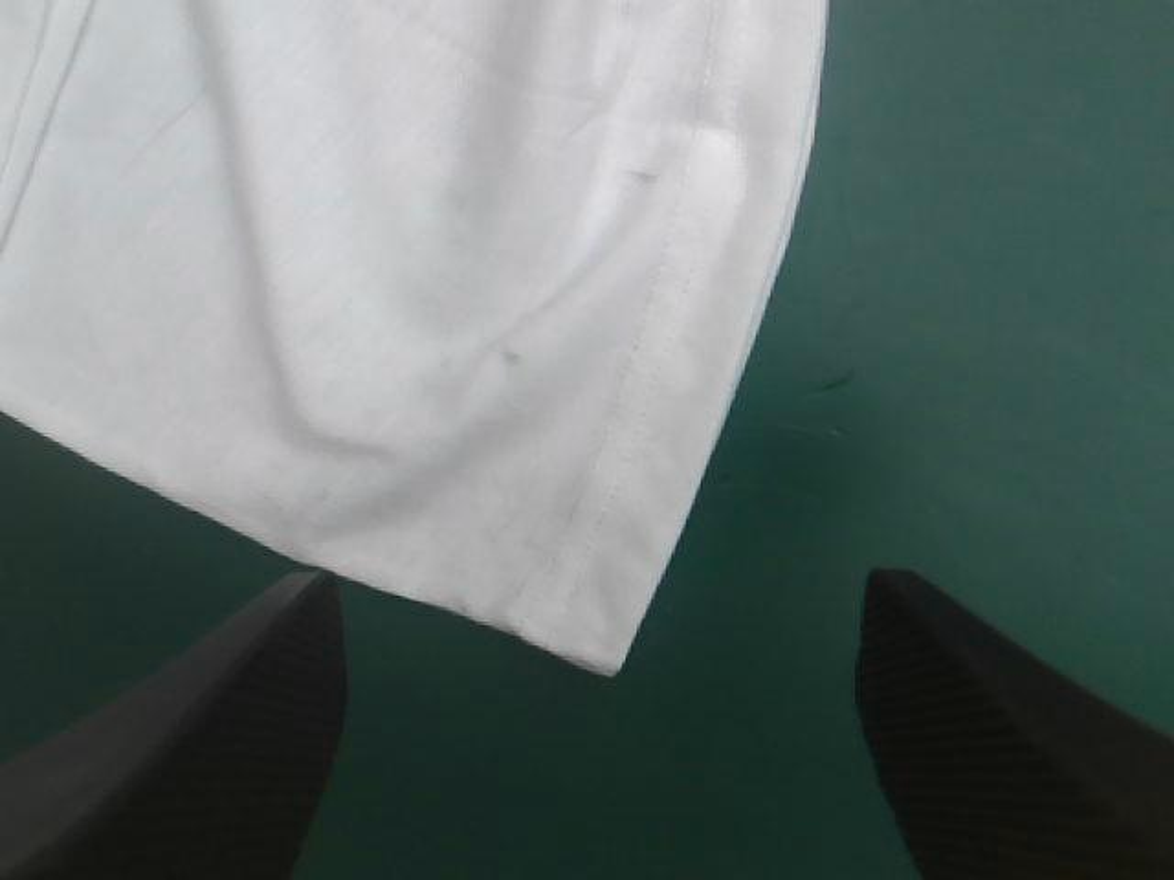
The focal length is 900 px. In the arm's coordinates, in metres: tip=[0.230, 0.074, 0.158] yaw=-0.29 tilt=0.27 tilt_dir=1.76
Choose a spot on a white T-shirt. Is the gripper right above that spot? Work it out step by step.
White T-shirt: at (393, 283)
Where the gripper would land: (638, 496)
Gap right in the picture ≈ -0.056 m
Gap up in the picture ≈ 0.047 m
Picture right, in the arm's axes = (cos(yaw), sin(yaw)) = (cos(-0.29), sin(-0.29)) = (0.958, -0.286)
Picture up, in the arm's axes = (-sin(yaw), cos(yaw)) = (0.286, 0.958)
Move = gap right × picture right + gap up × picture up = -0.056 × (0.958, -0.286) + 0.047 × (0.286, 0.958) = (-0.040, 0.061) m
New position = tip + move = (0.230, 0.074) + (-0.040, 0.061) = (0.190, 0.135) m
Distance to move = √((-0.040)² + 0.061²) = 0.073 m
Lined up (within 0.02 m)? 0.073 ≥ 0.02, so no
